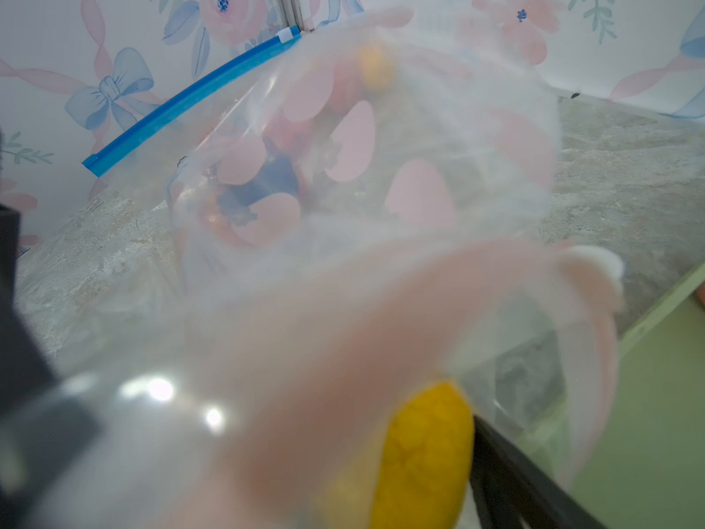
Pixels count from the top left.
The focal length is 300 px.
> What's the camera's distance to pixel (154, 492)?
I'd say 70 mm.
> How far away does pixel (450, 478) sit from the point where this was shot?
77 mm or so.
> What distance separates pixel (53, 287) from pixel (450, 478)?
The distance is about 502 mm.
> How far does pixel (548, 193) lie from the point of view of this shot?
Close to 349 mm.
